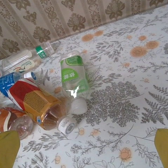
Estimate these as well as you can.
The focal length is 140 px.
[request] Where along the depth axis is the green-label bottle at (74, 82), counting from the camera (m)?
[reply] 0.292
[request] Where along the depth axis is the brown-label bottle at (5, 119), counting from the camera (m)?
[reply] 0.278
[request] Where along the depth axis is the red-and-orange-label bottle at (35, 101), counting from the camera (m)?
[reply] 0.279
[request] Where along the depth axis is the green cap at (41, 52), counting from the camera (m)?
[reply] 0.422
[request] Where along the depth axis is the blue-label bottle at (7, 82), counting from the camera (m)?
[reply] 0.353
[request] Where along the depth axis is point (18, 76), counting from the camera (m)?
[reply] 0.365
